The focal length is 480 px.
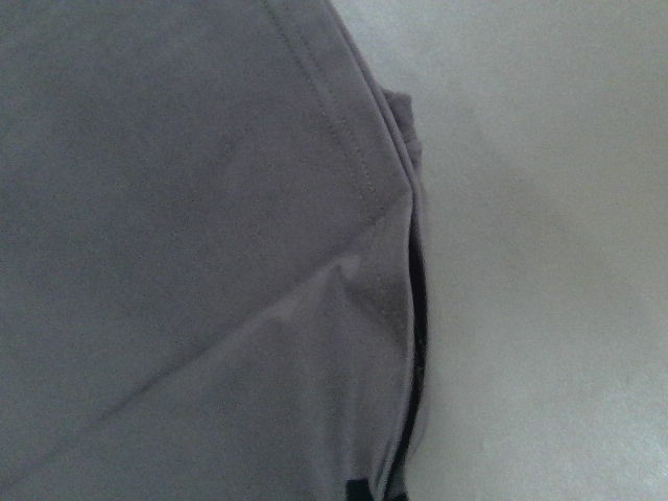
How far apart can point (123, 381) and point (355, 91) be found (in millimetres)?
163

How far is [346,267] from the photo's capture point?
0.20 meters

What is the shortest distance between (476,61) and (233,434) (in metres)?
0.19

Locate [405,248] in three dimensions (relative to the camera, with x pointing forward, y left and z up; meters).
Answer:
(0.196, -0.029, 0.000)

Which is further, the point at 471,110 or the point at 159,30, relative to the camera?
the point at 159,30

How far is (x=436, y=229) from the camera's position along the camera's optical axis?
0.642 feet

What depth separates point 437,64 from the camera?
0.19 metres

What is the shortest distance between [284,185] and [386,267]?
5.7cm

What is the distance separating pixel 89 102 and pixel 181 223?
2.76 inches

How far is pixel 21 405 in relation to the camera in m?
0.22

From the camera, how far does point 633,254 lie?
0.19 m

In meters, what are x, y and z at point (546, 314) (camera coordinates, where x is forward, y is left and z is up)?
(0.194, -0.085, -0.026)

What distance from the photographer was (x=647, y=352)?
19.2cm

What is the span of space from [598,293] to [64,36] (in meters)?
0.26

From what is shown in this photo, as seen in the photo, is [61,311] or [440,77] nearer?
[440,77]

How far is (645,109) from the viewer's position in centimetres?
18.7

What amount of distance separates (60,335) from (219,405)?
8.2 centimetres

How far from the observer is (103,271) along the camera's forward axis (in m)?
0.22

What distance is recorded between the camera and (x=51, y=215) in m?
0.23

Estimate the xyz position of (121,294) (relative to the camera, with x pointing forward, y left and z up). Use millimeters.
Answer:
(220, 97, -21)
